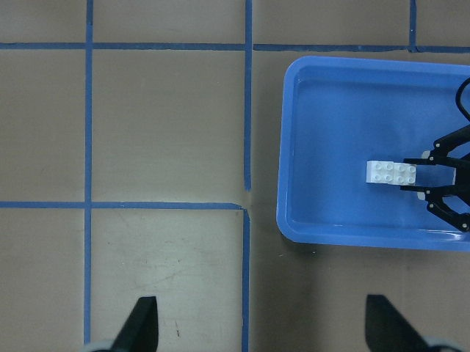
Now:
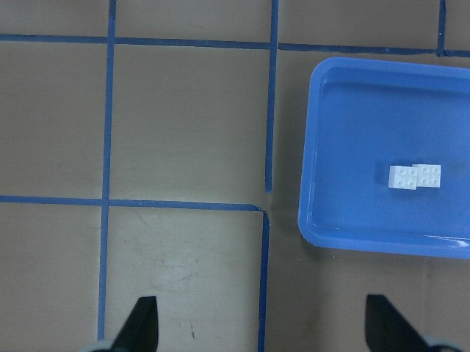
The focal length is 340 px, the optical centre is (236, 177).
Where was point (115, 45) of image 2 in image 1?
[93, 51]
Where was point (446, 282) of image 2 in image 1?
[425, 274]
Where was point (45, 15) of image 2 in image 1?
[23, 23]
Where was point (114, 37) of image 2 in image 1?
[92, 43]
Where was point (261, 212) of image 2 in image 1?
[242, 210]
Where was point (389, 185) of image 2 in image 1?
[366, 180]
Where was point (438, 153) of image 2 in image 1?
[412, 147]
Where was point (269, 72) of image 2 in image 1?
[245, 73]
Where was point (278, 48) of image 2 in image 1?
[253, 48]
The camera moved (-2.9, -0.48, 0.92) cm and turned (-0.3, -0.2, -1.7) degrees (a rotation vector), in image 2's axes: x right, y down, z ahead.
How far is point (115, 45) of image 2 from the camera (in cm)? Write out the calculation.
In image 1: (93, 51)
Lens distortion: small
Corrected for the turn = (93, 51) rotated by (0.3, 0.2, 1.7) degrees = (98, 45)
Shift in x = 98 − 115 = -17 px
Pixels from centre = 98 − 236 = -138 px
Depth = (focal length × move right − pixels from centre × move ahead) / shift = (340 × (-2.9) − (-138) × 0.92) / (-17) = (-986 − (-126.96)) / (-17) = -859.04 / (-17) = 50.5 cm
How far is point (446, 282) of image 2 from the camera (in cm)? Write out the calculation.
In image 1: (425, 274)
Lens distortion: small
Corrected for the turn = (425, 274) rotated by (0.3, 0.2, 1.7) degrees = (423, 278)
Shift in x = 423 − 446 = -23 px
Pixels from centre = 423 − 236 = 187 px
Depth = (focal length × move right − pixels from centre × move ahead) / shift = (340 × (-2.9) − 187 × 0.92) / (-23) = (-986 − 172.04) / (-23) = -1158.04 / (-23) = 50.3 cm
